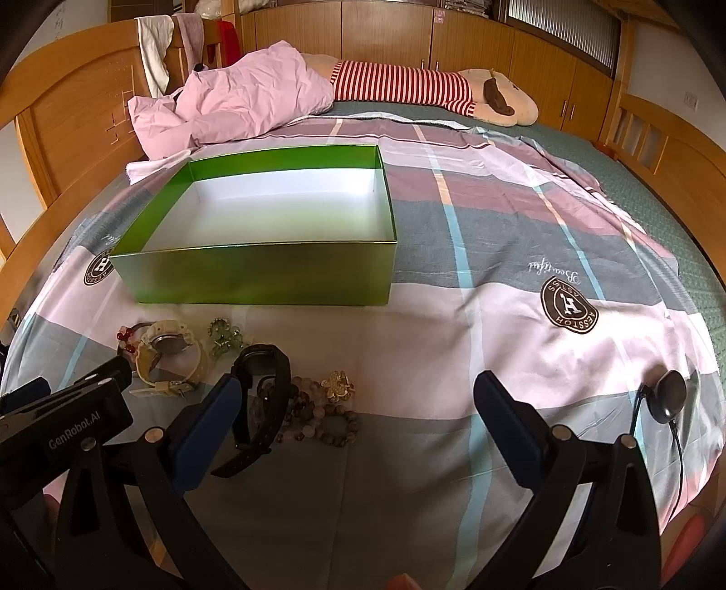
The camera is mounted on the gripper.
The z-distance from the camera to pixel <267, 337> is 0.224 m.
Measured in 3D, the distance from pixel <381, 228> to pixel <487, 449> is 0.226 m.
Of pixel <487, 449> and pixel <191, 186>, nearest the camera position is pixel <487, 449>.
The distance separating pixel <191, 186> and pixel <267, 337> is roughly 0.277 m.
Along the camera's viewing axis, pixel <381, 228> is 0.282 m out.
